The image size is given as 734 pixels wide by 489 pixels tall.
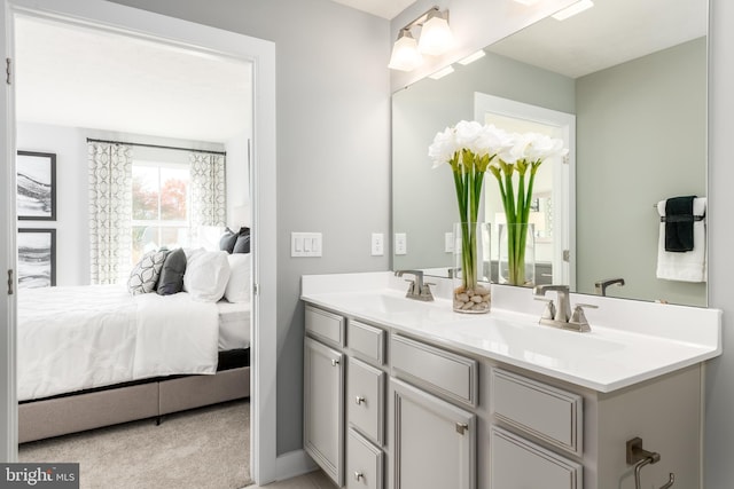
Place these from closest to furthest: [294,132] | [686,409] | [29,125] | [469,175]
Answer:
[686,409] < [469,175] < [294,132] < [29,125]

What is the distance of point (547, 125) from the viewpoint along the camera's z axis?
63.4 inches

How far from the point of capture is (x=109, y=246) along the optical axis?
200 inches

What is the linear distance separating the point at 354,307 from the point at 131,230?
176 inches

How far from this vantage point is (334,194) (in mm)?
2258

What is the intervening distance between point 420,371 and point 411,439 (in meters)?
0.25

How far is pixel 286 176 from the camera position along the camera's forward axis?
2.12 metres

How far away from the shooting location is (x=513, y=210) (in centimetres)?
175

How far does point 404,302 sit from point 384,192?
668 millimetres

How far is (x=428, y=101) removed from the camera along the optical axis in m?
2.20

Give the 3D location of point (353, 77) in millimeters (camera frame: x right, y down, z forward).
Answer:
(-71, -902, 2307)

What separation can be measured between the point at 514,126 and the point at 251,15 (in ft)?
4.33

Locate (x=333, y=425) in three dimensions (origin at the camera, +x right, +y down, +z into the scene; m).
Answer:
(-0.15, 0.80, 1.90)

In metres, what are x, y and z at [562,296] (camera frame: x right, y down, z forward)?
(0.66, 0.17, 1.45)

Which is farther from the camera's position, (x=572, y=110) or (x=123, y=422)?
(x=123, y=422)

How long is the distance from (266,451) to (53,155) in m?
4.60

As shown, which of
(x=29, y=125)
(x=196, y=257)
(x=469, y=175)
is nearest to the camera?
(x=469, y=175)

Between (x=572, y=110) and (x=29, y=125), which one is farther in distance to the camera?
(x=29, y=125)

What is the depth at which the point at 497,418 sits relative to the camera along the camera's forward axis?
1.14 meters

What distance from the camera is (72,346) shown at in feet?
8.39

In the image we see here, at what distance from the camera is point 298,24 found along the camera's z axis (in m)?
2.14

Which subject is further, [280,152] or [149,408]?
[149,408]

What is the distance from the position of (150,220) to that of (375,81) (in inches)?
164
